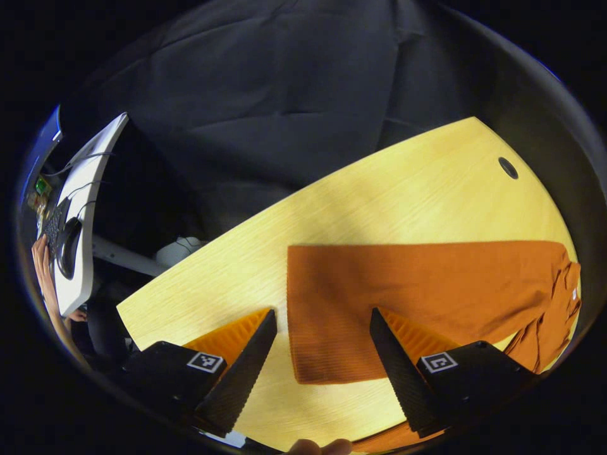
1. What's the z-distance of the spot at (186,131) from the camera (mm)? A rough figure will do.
450 millimetres
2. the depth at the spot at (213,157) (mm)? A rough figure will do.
582 millimetres
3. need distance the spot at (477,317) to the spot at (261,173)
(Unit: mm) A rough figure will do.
706 millimetres
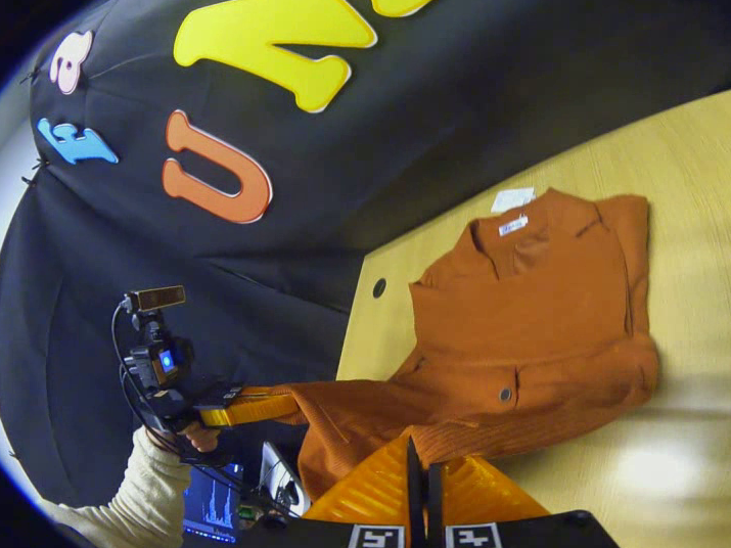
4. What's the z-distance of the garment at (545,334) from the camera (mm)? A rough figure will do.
333 millimetres
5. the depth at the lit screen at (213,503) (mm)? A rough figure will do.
864 millimetres
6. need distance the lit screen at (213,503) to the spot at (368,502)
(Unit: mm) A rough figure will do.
1346 millimetres
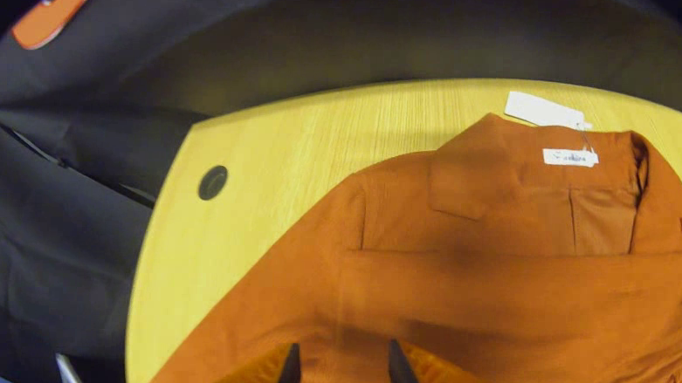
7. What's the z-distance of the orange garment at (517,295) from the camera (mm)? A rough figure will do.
155 millimetres
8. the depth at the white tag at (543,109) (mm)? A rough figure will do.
238 millimetres
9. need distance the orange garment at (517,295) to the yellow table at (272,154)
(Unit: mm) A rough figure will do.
316 millimetres
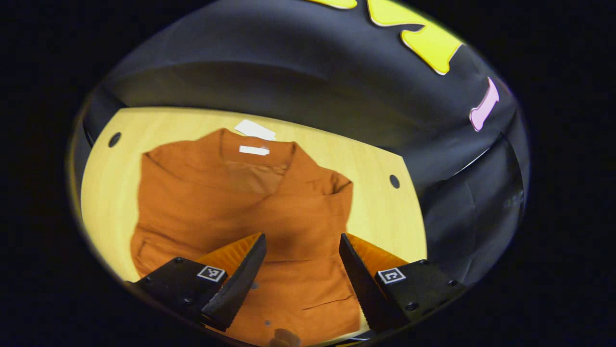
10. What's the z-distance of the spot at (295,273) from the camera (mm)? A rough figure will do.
204 millimetres
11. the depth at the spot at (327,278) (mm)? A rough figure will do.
212 millimetres
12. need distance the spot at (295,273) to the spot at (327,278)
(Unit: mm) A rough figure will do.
59 millimetres
